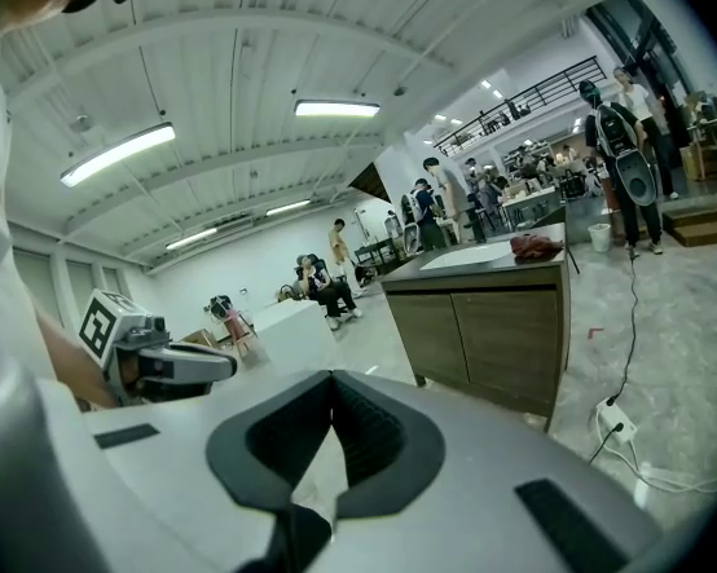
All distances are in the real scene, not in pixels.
direct distance the spot at pixel [501, 340]–the spot at pixel [392, 128]: 13.5 feet
direct distance the spot at pixel [243, 260]–the spot at pixel [498, 399]: 16.6 feet
direct distance the spot at pixel [409, 167]–the spot at pixel [214, 330]: 18.6 feet
the spot at pixel [409, 167] range from camera: 10.9 feet
